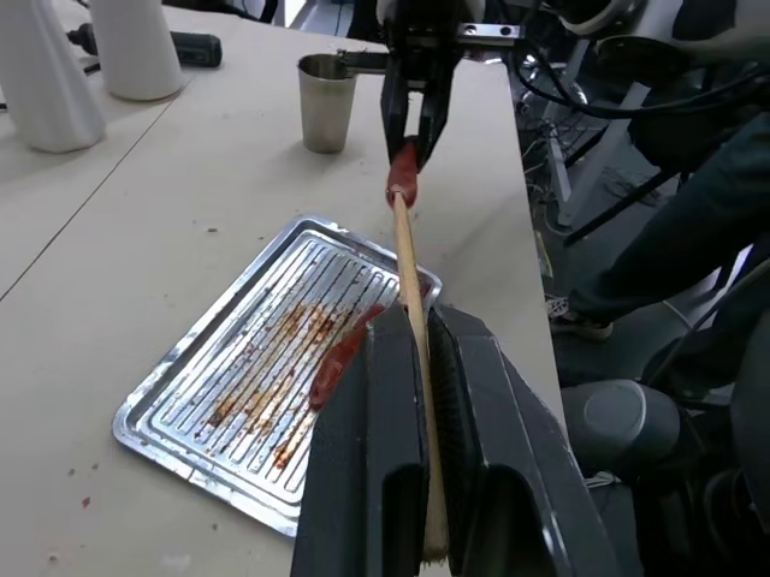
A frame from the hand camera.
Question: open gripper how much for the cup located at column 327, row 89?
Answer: Approx. 0.050m

